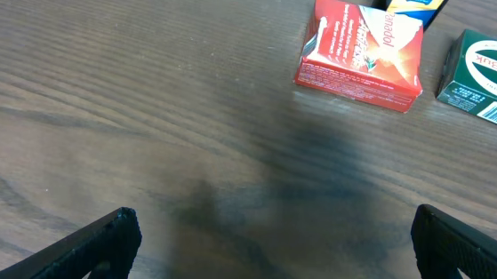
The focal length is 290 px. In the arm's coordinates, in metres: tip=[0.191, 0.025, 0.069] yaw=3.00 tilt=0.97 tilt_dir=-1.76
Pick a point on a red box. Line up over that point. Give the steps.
Red box: pixel (360, 52)
Where the gripper would land: (255, 247)
Error right in the image ≈ 0.067 m
Error up in the image ≈ 0.123 m
Image right, in the arm's axes = (cos(yaw), sin(yaw)) = (cos(3.00), sin(3.00)) = (-0.990, 0.141)
Image up, in the arm's axes = (-sin(yaw), cos(yaw)) = (-0.141, -0.990)
Move = error right × image right + error up × image up = 0.067 × (-0.990, 0.141) + 0.123 × (-0.141, -0.990) = (-0.084, -0.112) m
Goal = tip + move = (0.191, 0.025) + (-0.084, -0.112) = (0.107, -0.087) m
Distance to move = √((-0.084)² + (-0.112)²) = 0.140 m
Lined up before the move (within 0.02 m)? 0.140 ≥ 0.02, so no
